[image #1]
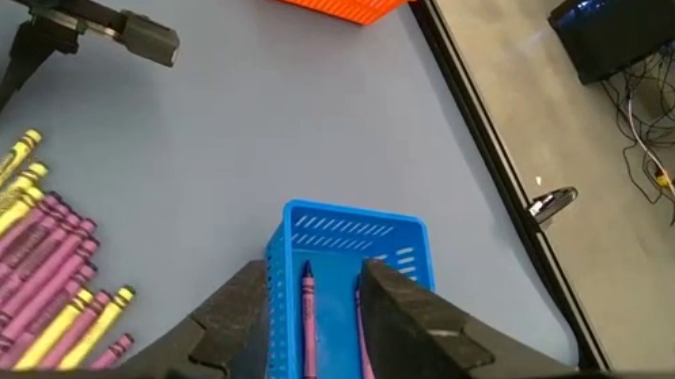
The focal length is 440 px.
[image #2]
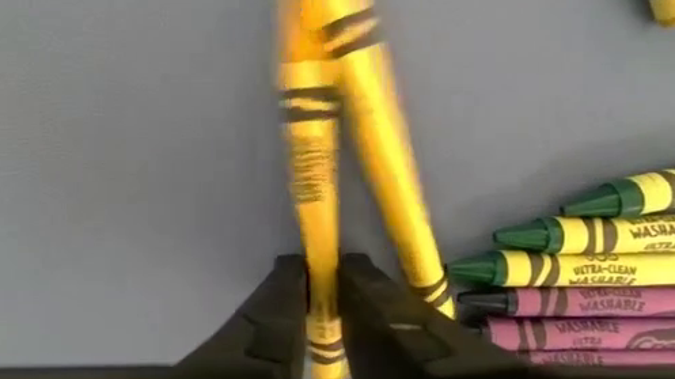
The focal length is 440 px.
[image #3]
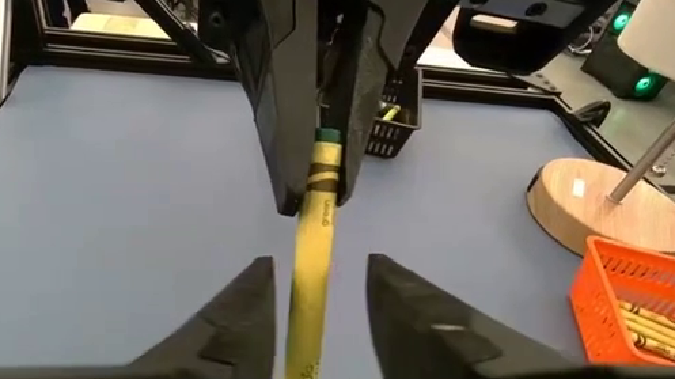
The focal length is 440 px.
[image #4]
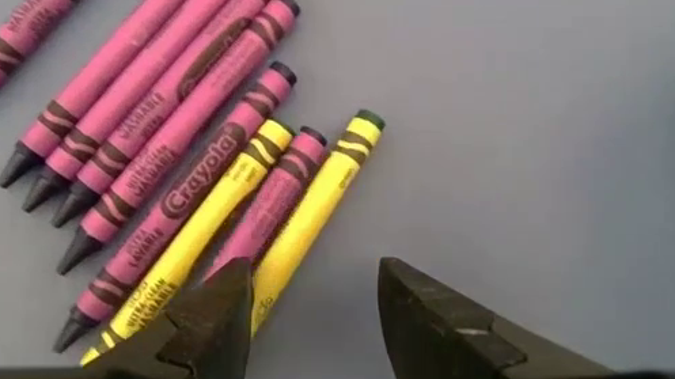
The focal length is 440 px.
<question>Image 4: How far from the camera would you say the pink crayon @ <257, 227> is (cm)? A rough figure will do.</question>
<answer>11 centimetres.</answer>
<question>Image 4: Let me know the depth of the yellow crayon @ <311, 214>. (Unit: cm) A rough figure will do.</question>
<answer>11 centimetres.</answer>
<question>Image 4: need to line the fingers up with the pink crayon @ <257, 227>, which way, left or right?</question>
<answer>Left.</answer>
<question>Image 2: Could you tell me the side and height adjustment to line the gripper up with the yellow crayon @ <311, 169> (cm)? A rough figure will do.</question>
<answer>0 centimetres to the left, then 3 centimetres up.</answer>
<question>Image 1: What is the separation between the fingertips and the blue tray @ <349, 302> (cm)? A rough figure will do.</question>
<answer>23 centimetres.</answer>
